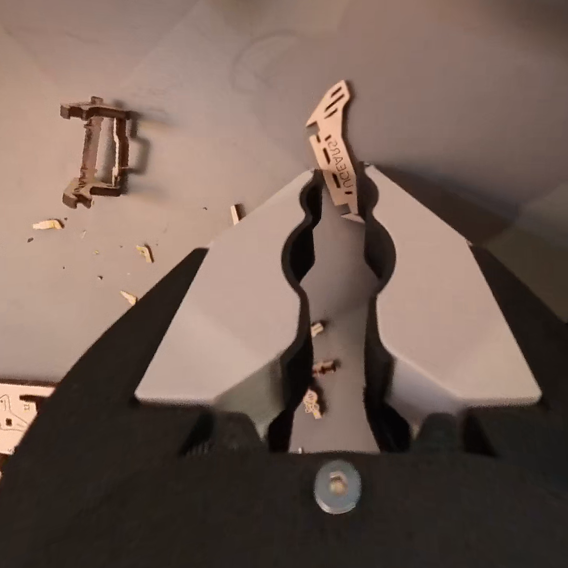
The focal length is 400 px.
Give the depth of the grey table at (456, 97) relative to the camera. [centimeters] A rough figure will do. 13
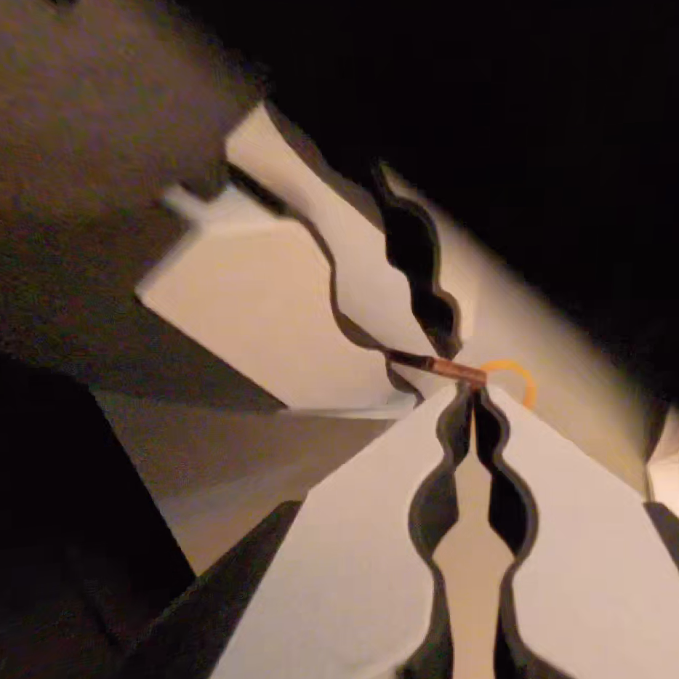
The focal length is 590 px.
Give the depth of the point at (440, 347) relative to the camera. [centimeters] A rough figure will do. 16
